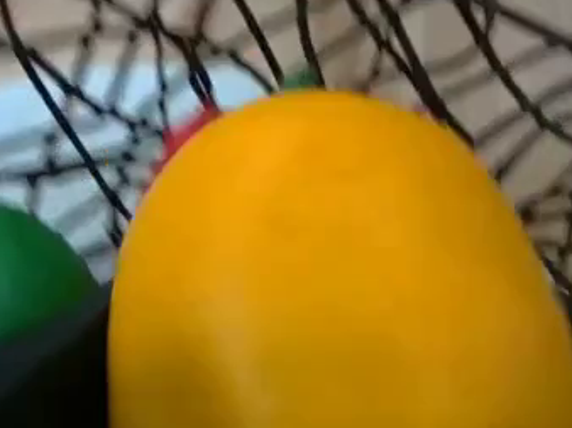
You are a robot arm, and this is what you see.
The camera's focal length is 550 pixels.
Question: How far the fingers are from the fruit at (344, 359) in millimetres?
Answer: 42 millimetres

